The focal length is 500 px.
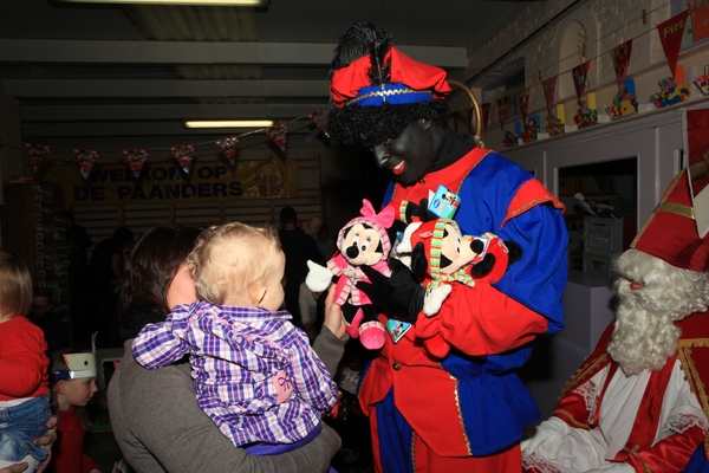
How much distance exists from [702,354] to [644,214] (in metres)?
1.46

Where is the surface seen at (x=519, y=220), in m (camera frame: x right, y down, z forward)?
(0.43, -0.04, 1.30)

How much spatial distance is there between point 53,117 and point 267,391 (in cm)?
851

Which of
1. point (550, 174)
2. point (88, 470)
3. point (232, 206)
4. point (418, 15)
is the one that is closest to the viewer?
point (88, 470)

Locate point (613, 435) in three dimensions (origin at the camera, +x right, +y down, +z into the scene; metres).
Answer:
(1.09, 0.83, 2.09)

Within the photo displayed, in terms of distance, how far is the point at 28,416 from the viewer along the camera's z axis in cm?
224

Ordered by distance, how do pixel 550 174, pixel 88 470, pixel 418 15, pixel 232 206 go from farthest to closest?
pixel 232 206
pixel 418 15
pixel 550 174
pixel 88 470

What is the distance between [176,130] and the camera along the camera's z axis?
9.39 metres

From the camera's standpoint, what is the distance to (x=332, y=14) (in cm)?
495

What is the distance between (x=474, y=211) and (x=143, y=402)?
967 millimetres

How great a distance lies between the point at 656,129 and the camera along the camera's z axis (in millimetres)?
2951

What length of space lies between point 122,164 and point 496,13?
874 centimetres

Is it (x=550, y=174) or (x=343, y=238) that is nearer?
(x=343, y=238)

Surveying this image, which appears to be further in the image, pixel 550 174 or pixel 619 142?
pixel 550 174

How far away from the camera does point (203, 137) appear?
10383mm

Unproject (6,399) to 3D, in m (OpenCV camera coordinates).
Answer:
(-1.55, 0.72, 2.22)

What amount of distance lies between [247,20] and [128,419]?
4.70 m

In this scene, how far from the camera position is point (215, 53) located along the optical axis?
564 cm

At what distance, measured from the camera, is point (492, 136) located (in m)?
5.78

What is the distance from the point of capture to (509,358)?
1381 mm

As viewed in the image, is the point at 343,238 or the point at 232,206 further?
the point at 232,206

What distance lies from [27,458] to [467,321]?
6.99 ft

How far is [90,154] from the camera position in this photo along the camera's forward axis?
737 cm
